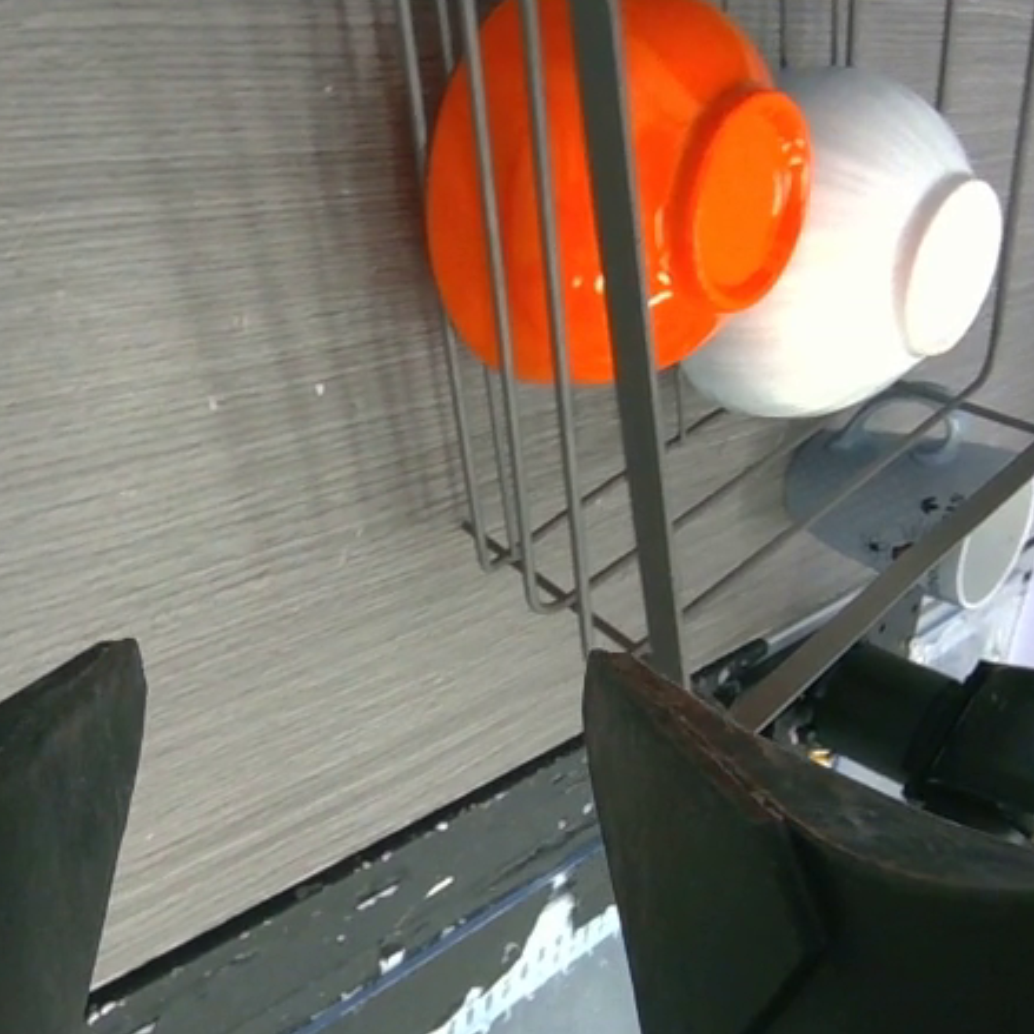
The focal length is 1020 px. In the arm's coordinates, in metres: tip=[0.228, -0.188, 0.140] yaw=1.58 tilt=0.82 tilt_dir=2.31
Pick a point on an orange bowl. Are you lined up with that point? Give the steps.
Orange bowl: pixel (719, 130)
Spot straight below the gripper: (26, 462)
Offset right in the picture: about 0.134 m
Offset up in the picture: about 0.075 m
Picture right, in the arm's axes = (cos(yaw), sin(yaw)) = (cos(1.58), sin(1.58)) = (-0.009, 1.000)
Picture up, in the arm's axes = (-sin(yaw), cos(yaw)) = (-1.000, -0.009)
Move = offset right * picture right + offset up * picture up = 0.134 * (-0.009, 1.000) + 0.075 * (-1.000, -0.009) = (-0.076, 0.133) m
Goal = tip + move = (0.228, -0.188) + (-0.076, 0.133) = (0.152, -0.055) m
Length of the move = sqrt((-0.076)^2 + 0.133^2) = 0.153 m
Lined up (within 0.02 m)? 0.153 >= 0.02, so no
